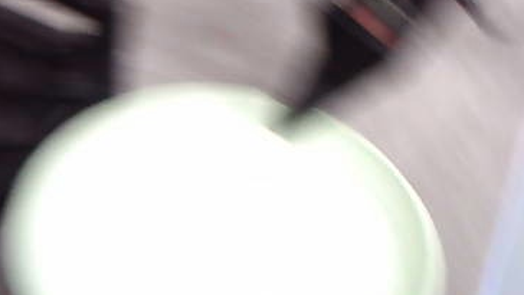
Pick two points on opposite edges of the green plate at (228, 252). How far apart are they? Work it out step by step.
Actual span ≈ 25.8 cm
Edges: (3, 217), (445, 287)
Span in pixels = √((445 - 3)² + (287 - 217)²) = 448 px
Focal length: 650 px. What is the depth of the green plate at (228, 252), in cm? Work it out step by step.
Distance = focal length · actual span / span in pixels = 650 · 25.8 / 448 = 37.4 cm
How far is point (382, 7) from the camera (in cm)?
30.6
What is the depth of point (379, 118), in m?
0.474
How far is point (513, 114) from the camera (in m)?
0.502
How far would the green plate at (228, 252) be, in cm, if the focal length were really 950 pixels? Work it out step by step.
Distance = focal length · actual span / span in pixels = 950 · 25.8 / 448 = 54.7 cm
